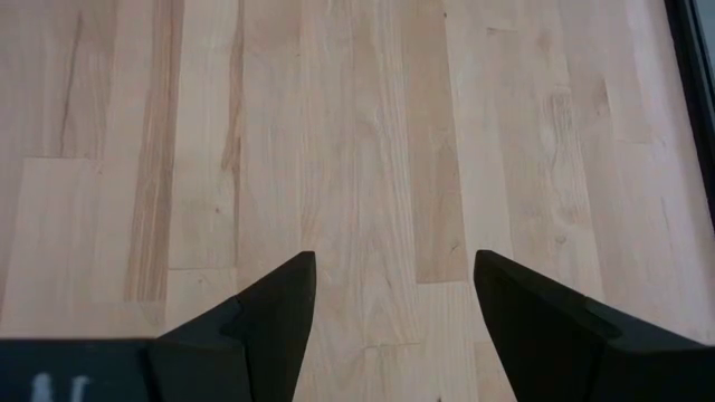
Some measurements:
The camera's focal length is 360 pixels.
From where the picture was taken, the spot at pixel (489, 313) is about 97 millimeters away.
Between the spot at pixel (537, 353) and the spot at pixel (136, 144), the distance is 287 millimeters.
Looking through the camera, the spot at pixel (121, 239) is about 251 millimeters away.
